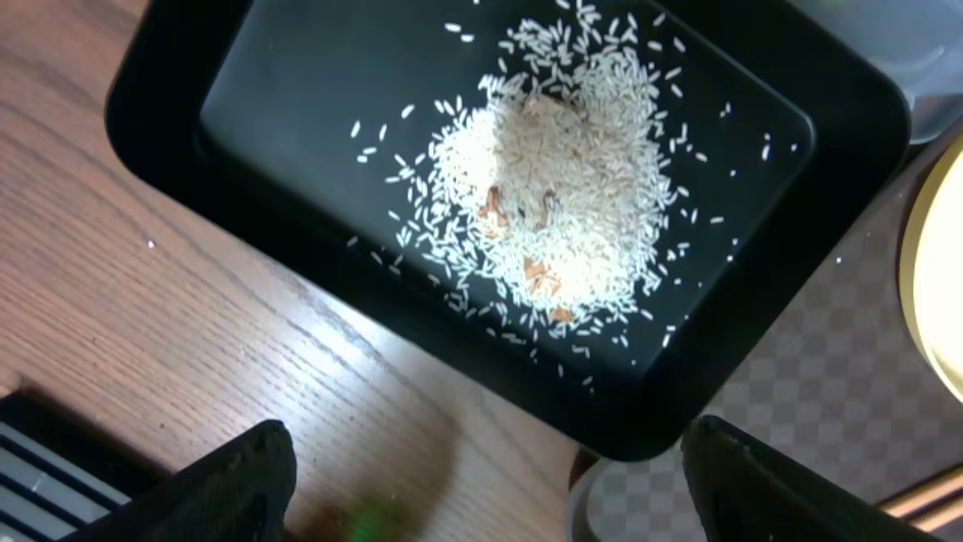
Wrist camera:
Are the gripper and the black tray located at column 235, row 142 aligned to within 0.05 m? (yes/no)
no
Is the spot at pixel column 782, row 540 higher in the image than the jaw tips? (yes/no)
No.
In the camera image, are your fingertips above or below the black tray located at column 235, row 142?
The fingertips appear below the black tray located at column 235, row 142 in the camera image.
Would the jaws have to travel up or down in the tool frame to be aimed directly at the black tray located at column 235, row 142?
Go up.
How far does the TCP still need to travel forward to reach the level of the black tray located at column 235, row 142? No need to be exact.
Around 16 cm to go.
